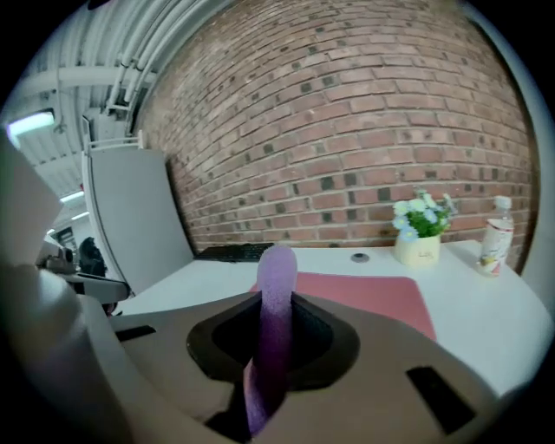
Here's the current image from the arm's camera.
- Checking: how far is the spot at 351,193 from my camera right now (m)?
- 0.390 metres
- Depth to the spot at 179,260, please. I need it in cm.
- 78.6 centimetres
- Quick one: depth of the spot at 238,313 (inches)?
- 2.6 inches
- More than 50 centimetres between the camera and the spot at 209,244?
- yes
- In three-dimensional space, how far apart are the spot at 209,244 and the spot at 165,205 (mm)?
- 405 millimetres
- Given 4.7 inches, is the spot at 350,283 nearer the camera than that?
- no
